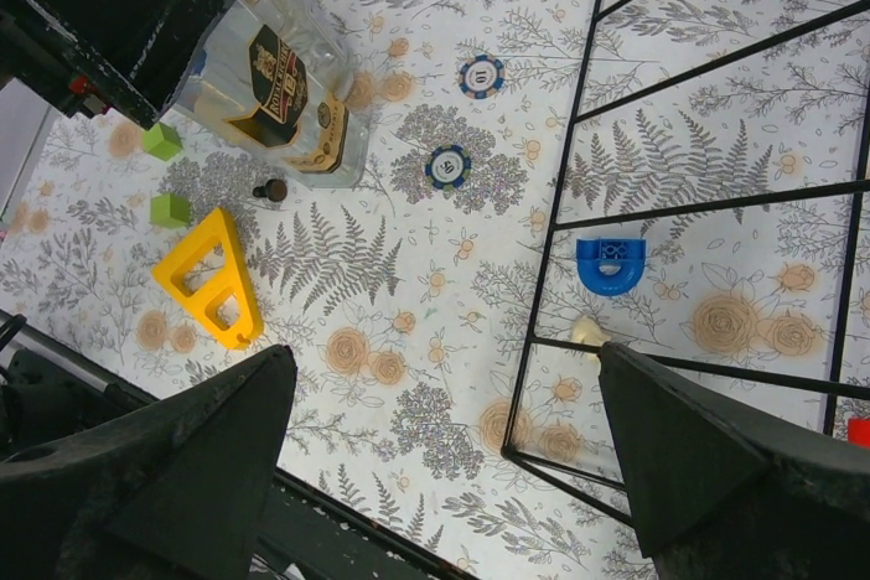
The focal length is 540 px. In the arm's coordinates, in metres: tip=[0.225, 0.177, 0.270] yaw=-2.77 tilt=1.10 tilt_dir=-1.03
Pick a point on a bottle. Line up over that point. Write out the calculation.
Bottle: pixel (267, 89)
Where the gripper would land: (562, 379)
Error right in the picture ≈ -0.160 m
Error up in the picture ≈ 0.181 m
Picture right, in the arm's axes = (cos(yaw), sin(yaw)) = (cos(-2.77), sin(-2.77)) = (-0.932, -0.363)
Picture up, in the arm's axes = (-sin(yaw), cos(yaw)) = (0.363, -0.932)
Move = error right × picture right + error up × picture up = -0.160 × (-0.932, -0.363) + 0.181 × (0.363, -0.932) = (0.215, -0.111) m
Target = tip + move = (0.225, 0.177) + (0.215, -0.111) = (0.440, 0.066) m
Length of the move = √(0.215² + (-0.111)²) = 0.242 m
Lined up already (within 0.02 m)? 0.242 ≥ 0.02, so no
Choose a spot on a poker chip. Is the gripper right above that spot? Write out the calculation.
Poker chip: pixel (481, 74)
Where the gripper would land: (562, 379)
Error right in the picture ≈ -0.055 m
Error up in the picture ≈ 0.255 m
Picture right, in the arm's axes = (cos(yaw), sin(yaw)) = (cos(-2.77), sin(-2.77)) = (-0.932, -0.363)
Picture up, in the arm's axes = (-sin(yaw), cos(yaw)) = (0.363, -0.932)
Move = error right × picture right + error up × picture up = -0.055 × (-0.932, -0.363) + 0.255 × (0.363, -0.932) = (0.144, -0.218) m
Target = tip + move = (0.225, 0.177) + (0.144, -0.218) = (0.369, -0.041) m
Length of the move = √(0.144² + (-0.218)²) = 0.261 m
Lined up (within 0.02 m)? 0.261 ≥ 0.02, so no
